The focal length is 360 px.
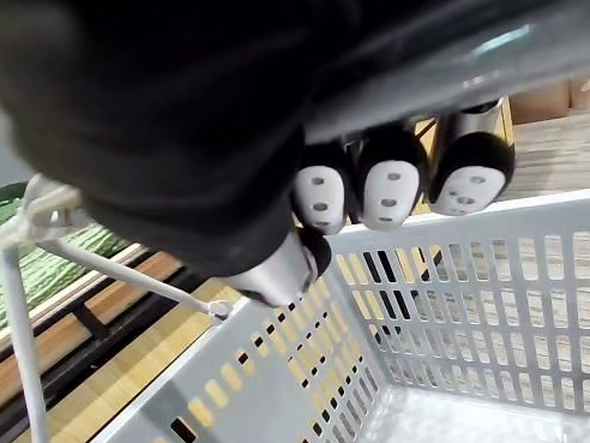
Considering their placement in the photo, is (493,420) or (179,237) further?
(493,420)

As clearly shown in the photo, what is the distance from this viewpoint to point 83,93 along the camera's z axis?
0.160ft

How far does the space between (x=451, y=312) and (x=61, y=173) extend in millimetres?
294

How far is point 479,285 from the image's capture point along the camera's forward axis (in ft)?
0.862

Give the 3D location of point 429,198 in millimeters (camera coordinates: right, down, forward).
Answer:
(38, -6, 100)

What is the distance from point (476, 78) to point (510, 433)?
13.11 inches

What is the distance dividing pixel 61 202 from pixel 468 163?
218mm

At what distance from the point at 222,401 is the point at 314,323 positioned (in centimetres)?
10.5

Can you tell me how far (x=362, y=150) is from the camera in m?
0.088

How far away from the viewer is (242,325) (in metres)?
0.270

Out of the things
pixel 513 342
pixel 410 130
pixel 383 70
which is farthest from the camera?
pixel 513 342

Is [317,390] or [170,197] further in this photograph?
[317,390]

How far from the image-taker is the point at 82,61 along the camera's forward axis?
0.152 feet

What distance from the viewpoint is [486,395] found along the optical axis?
0.308 m

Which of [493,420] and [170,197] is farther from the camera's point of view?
[493,420]

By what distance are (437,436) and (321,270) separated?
0.929ft

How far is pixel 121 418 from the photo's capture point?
209mm

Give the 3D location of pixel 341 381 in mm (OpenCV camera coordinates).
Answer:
(44, 151, 333)

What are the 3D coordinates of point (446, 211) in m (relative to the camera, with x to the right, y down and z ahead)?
(0.043, -0.003, 0.101)

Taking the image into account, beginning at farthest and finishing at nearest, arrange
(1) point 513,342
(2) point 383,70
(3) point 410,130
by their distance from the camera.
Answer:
1. (1) point 513,342
2. (3) point 410,130
3. (2) point 383,70

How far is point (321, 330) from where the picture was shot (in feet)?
1.070

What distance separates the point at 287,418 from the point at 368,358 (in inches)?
4.56

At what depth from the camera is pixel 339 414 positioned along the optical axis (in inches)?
12.76
